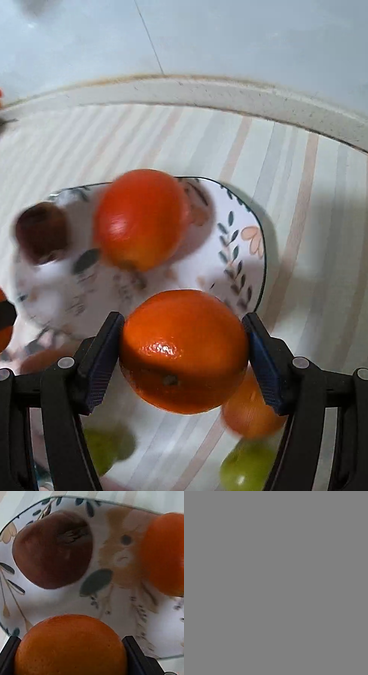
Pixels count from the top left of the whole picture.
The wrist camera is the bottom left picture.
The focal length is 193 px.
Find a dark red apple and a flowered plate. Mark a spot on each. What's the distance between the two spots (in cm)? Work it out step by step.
Dark red apple: pixel (53, 550), depth ~ 12.4 cm
Flowered plate: pixel (3, 576), depth ~ 16.3 cm
Difference in the image plane ~ 5.0 cm
Depth difference = 16.3 - 12.4 = 3.9 cm
Straight-line distance = sqrt(difference in the image plane**2 + depth difference**2) = sqrt(5.0**2 + 3.9**2) = 6.3 cm
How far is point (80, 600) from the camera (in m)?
0.186
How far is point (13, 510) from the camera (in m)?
0.191
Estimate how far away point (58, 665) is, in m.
0.082
